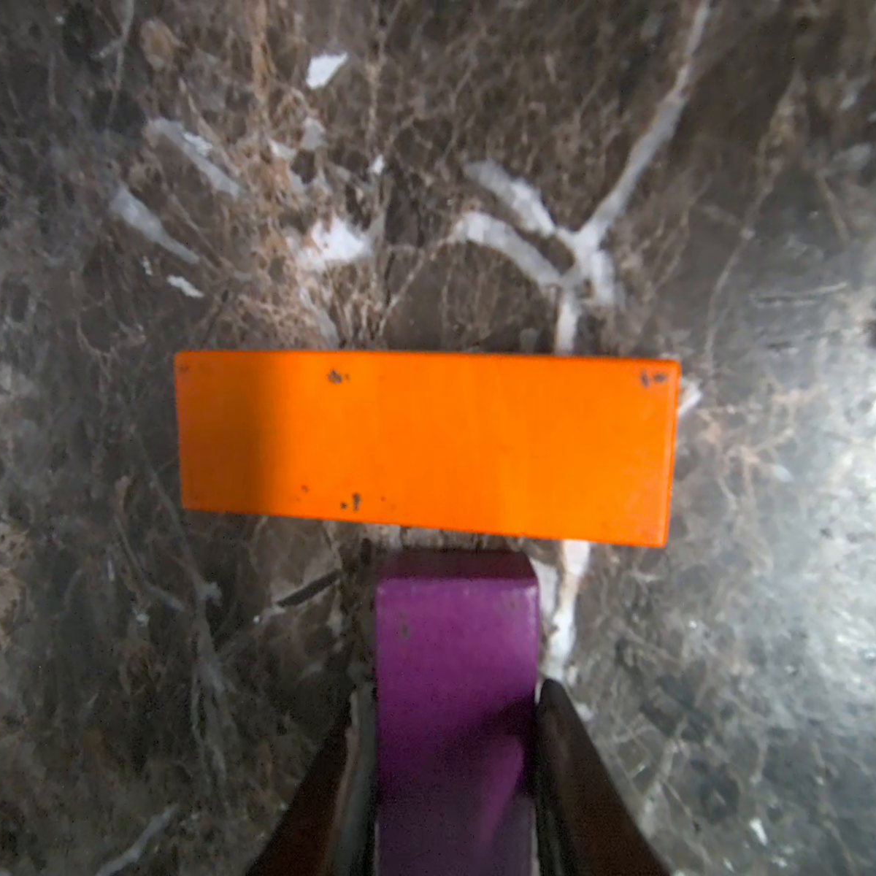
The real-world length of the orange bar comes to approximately 3.4 inches.
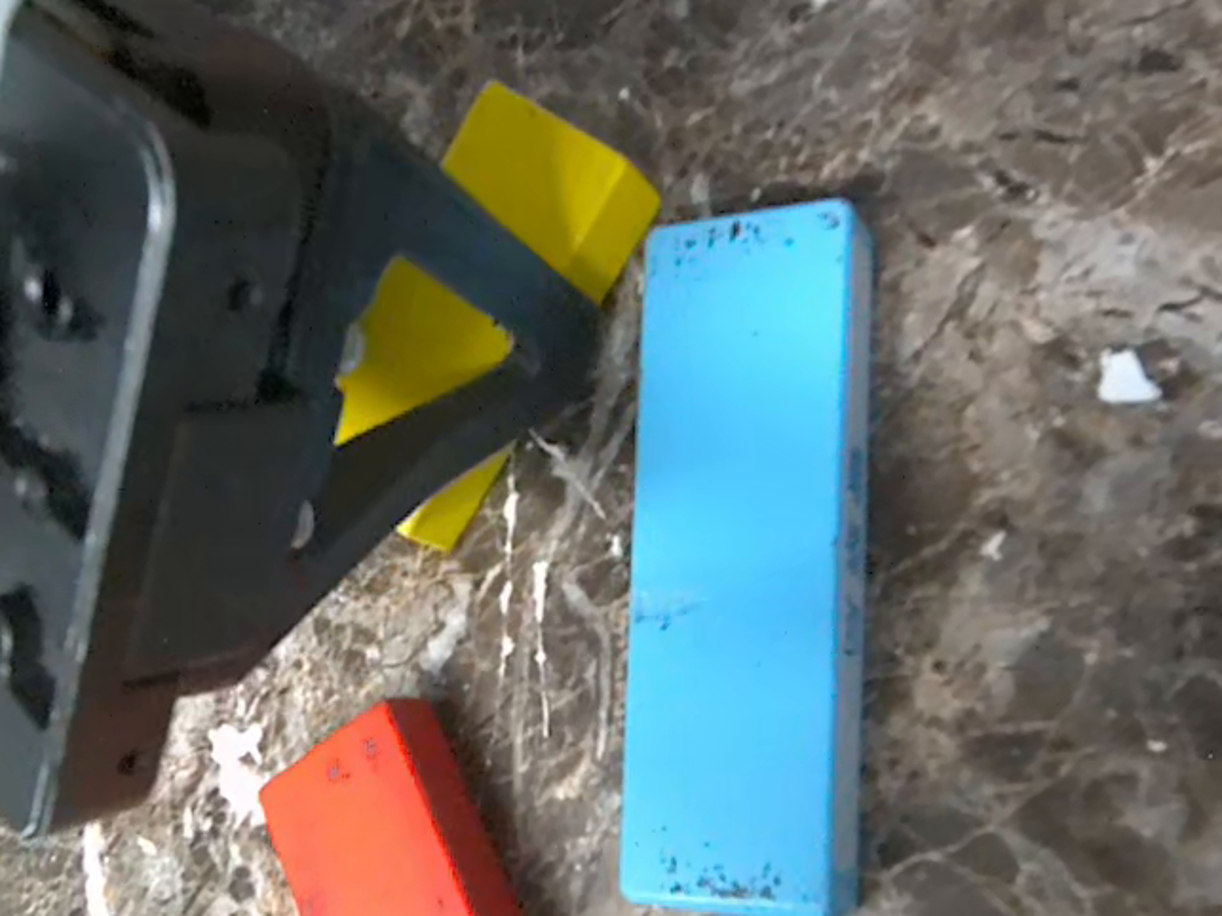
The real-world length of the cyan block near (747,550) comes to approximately 3.4 inches.
